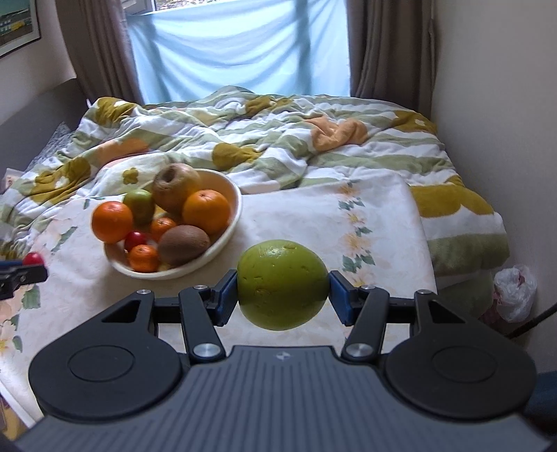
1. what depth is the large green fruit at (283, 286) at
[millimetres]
Around 115mm.
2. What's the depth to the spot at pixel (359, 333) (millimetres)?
Around 65mm.
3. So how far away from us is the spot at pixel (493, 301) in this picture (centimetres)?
Approximately 47.5cm.
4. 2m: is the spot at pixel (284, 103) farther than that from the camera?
nope
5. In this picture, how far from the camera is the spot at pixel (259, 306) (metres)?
It's about 0.116m away.
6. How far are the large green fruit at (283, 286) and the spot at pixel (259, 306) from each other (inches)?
They're about 0.6in apart.
